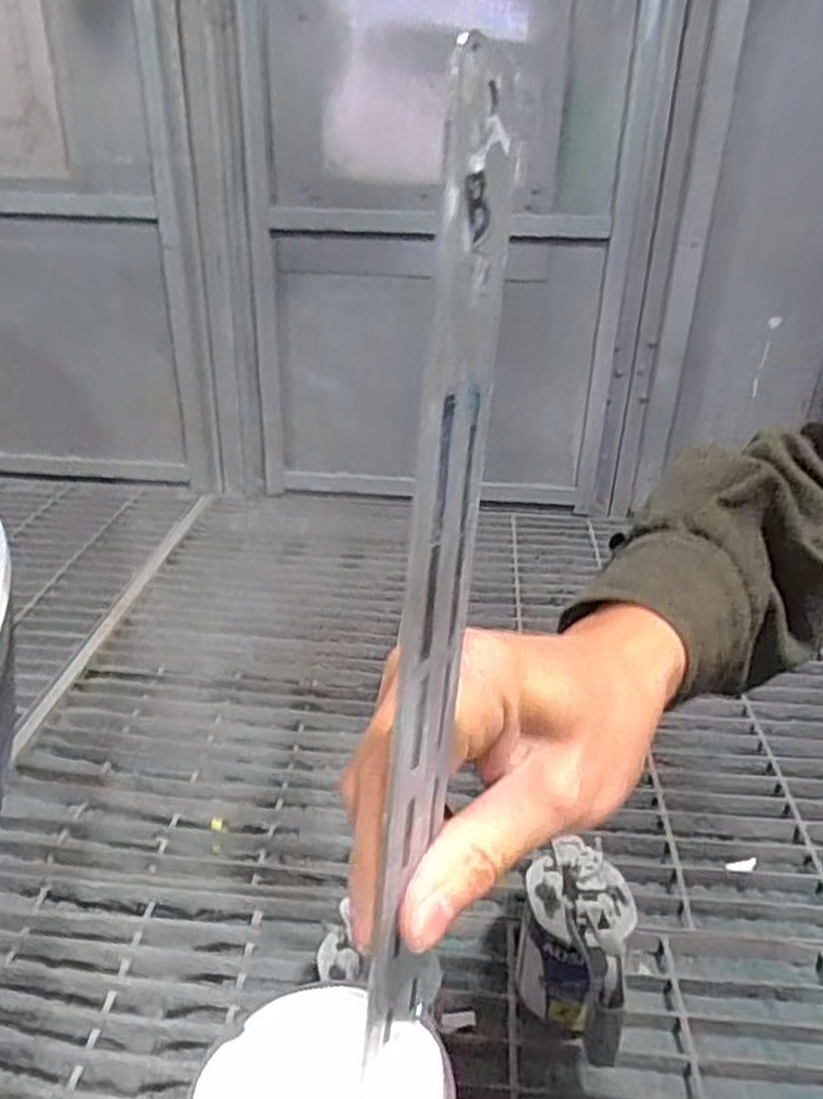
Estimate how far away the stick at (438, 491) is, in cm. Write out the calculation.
Edges: (491, 45), (399, 1021)
Actual size ≈ 24.6 cm
Apparent size = √((491 - 399)² + (1021 - 45)²) = 980 px
Focal length ≈ 790 px
Depth = focal length · actual size / apparent size = 790 · 24.6 / 980 = 19.8 cm
